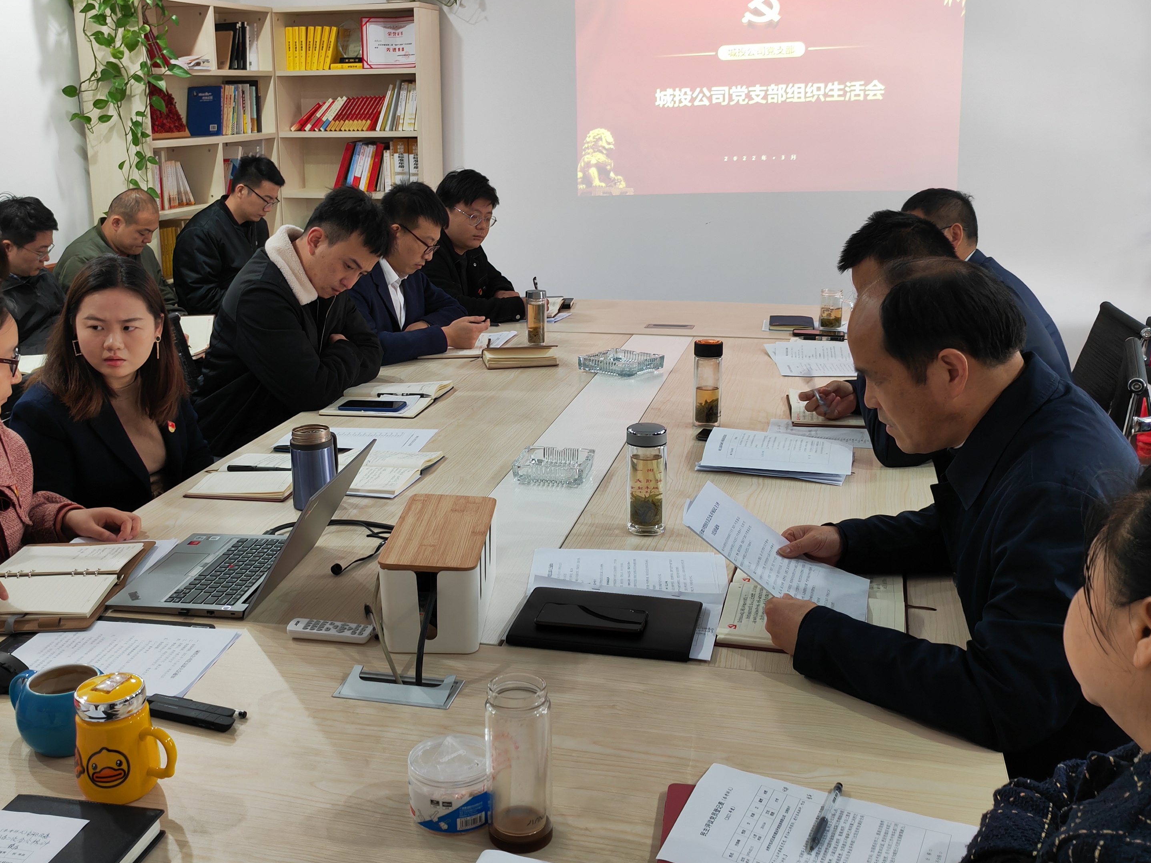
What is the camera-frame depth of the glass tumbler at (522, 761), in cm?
133.9
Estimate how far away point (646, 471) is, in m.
2.21
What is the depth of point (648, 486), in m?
2.21
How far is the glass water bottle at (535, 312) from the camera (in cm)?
408.2
